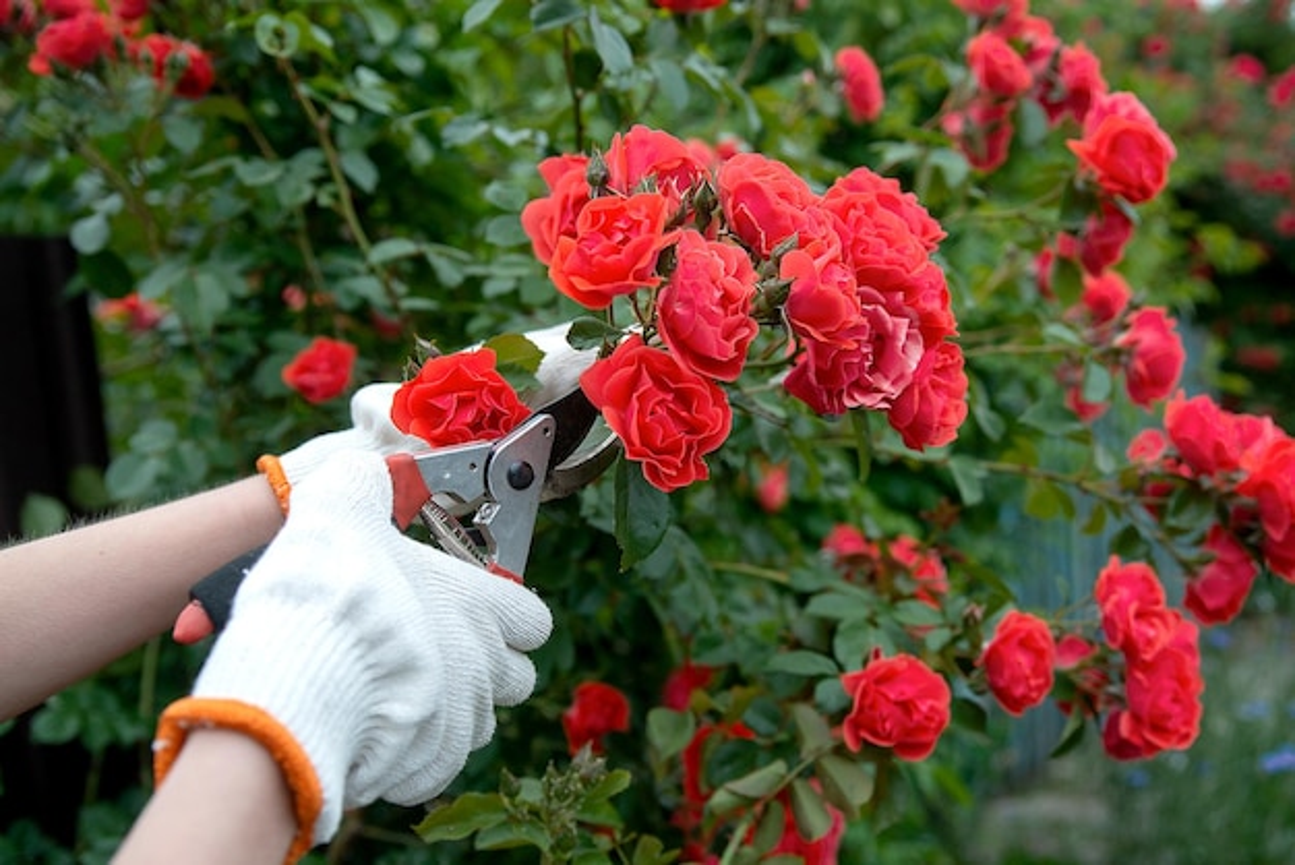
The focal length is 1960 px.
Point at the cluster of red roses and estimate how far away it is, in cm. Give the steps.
Location: (745, 280)
Edges: (526, 230), (960, 350)
Size in pixels = sqrt((960 - 526)^2 + (350 - 230)^2) = 450 px
Actual size ≈ 19.3 cm
Distance from the camera = focal length * actual size / size in pixels = 1960 * 19.3 / 450 = 84.1 cm
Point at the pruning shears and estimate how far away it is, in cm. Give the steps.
Location: (462, 499)
Edges: (176, 619), (615, 437)
Size in pixels = sqrt((615 - 176)^2 + (619 - 437)^2) = 475 px
Actual size ≈ 20.8 cm
Distance from the camera = focal length * actual size / size in pixels = 1960 * 20.8 / 475 = 85.8 cm
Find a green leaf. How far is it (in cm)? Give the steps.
Location: (638, 514)
Edges: (636, 464), (642, 559)
Size in pixels = sqrt((642 - 636)^2 + (559 - 464)^2) = 95 px
Actual size ≈ 4.3 cm
Distance from the camera = focal length * actual size / size in pixels = 1960 * 4.3 / 95 = 88.7 cm
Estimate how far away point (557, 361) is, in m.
0.920
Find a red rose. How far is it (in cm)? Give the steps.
Location: (658, 412)
Edges: (609, 359), (708, 474)
Size in pixels = sqrt((708 - 609)^2 + (474 - 359)^2) = 152 px
Actual size ≈ 6.4 cm
Distance from the camera = focal length * actual size / size in pixels = 1960 * 6.4 / 152 = 82.5 cm
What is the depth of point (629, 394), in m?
0.815
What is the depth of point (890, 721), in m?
0.984
